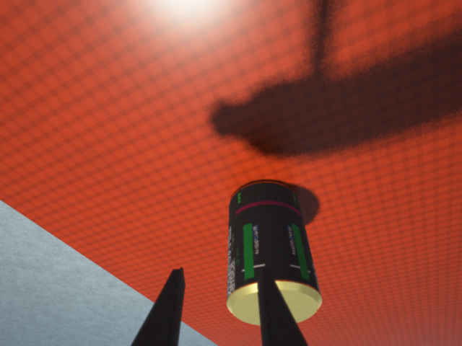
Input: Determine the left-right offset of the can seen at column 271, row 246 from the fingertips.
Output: 3.6 centimeters to the right to line up with the can seen at column 271, row 246.
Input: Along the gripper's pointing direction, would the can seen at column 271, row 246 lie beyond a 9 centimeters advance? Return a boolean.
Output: False
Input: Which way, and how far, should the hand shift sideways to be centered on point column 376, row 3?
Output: 9.7 centimeters to the right, approximately.
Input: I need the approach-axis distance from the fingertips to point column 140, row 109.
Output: 13.9 centimeters.
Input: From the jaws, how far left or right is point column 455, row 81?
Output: It comes to 17.3 centimeters to the right.
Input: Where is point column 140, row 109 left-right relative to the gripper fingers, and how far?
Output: Just about 6.8 centimeters to the left.
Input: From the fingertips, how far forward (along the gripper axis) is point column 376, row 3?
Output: I'd say 13.3 centimeters.
